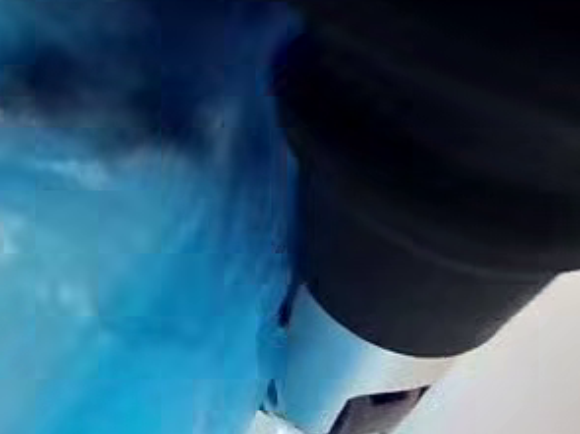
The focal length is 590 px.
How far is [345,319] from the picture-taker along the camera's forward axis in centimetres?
11.4

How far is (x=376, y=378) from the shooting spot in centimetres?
12.5

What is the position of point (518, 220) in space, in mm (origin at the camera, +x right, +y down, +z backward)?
(32, 1, -83)

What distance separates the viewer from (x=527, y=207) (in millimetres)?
84

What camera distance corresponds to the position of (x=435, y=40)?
0.068m

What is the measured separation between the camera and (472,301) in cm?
10.4

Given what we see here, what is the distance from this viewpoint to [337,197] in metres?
0.088

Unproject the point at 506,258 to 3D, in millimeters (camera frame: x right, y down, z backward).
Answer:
(31, 6, -84)

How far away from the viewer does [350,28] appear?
0.237ft

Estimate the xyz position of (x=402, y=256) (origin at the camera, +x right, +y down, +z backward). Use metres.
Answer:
(0.019, 0.007, -0.099)

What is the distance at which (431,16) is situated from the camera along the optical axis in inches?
2.65

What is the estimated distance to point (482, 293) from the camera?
0.102 meters
